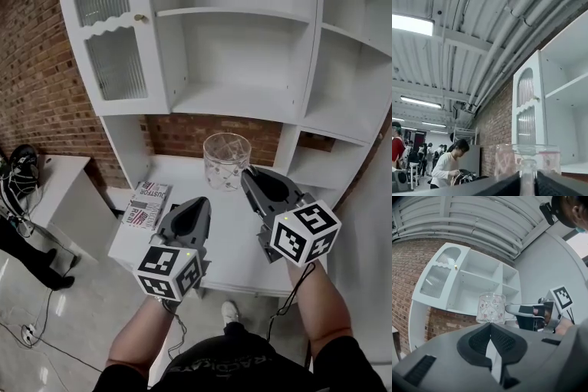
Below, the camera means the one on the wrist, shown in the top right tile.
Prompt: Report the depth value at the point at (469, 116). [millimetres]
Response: 3837 millimetres

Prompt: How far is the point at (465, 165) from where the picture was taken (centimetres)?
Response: 231 centimetres

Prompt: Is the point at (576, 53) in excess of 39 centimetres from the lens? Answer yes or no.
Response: yes

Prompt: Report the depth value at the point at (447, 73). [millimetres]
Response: 2707 millimetres

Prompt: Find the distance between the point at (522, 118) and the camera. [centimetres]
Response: 61 centimetres

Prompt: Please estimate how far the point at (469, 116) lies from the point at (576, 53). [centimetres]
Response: 362 centimetres

